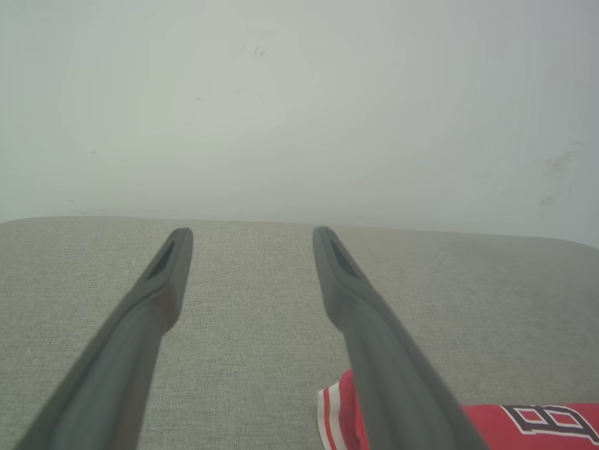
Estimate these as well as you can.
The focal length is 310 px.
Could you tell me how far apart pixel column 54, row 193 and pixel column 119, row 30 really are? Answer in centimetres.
36.4
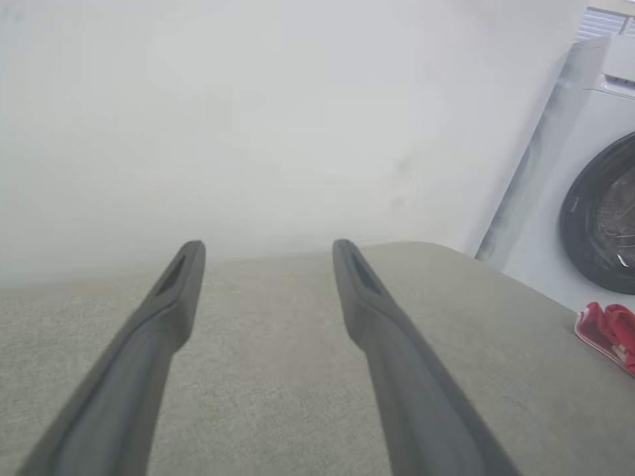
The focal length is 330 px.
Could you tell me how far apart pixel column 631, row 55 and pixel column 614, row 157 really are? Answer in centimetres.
26.3
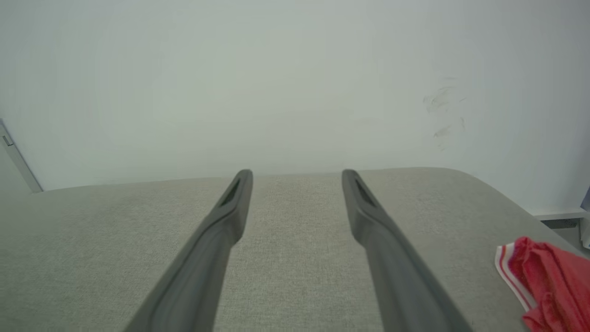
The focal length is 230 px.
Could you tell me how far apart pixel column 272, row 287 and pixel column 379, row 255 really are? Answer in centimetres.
20.4
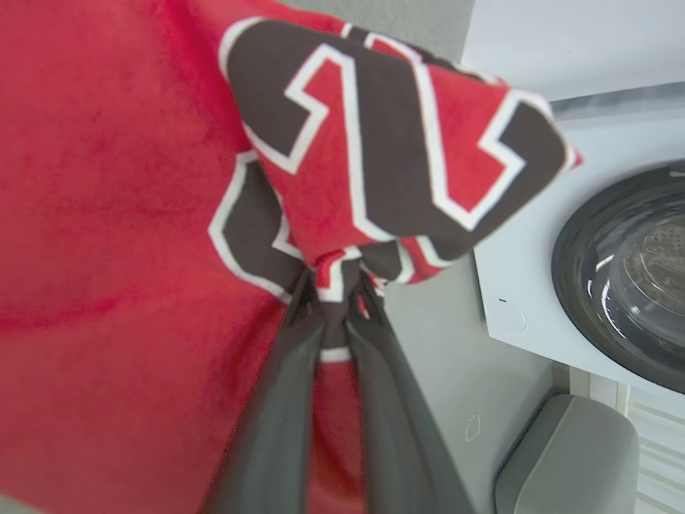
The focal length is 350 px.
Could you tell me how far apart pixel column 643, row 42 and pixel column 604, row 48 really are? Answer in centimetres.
5.7
